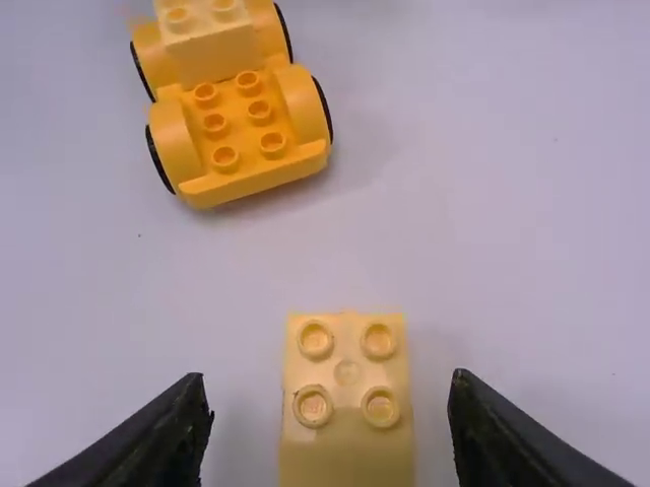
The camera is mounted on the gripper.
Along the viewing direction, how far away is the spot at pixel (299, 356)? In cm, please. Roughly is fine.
Approximately 10 centimetres
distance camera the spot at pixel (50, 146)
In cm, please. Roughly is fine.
Approximately 17 centimetres
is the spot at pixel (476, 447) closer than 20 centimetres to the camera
Yes
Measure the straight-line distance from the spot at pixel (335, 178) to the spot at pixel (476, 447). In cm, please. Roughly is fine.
Approximately 10 centimetres
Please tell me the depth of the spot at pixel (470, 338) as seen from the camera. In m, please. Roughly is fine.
Approximately 0.12 metres
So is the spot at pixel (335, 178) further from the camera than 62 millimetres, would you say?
Yes
